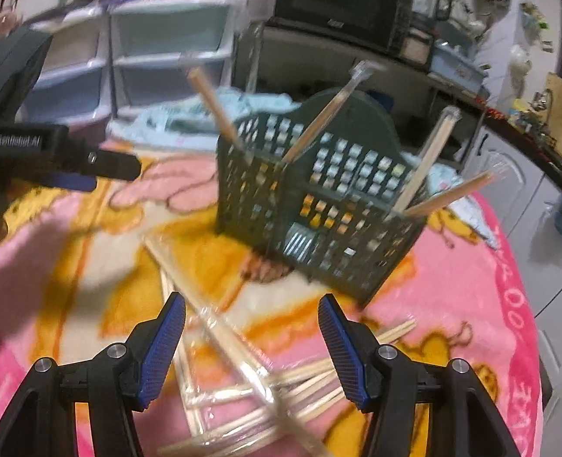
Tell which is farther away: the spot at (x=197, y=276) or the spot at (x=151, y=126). the spot at (x=151, y=126)
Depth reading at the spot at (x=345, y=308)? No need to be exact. 238 mm
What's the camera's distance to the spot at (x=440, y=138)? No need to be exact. 202 mm
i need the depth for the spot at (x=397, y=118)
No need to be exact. 1301 mm
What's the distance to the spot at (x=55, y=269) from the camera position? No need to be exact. 197 mm
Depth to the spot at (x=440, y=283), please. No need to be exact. 286 mm
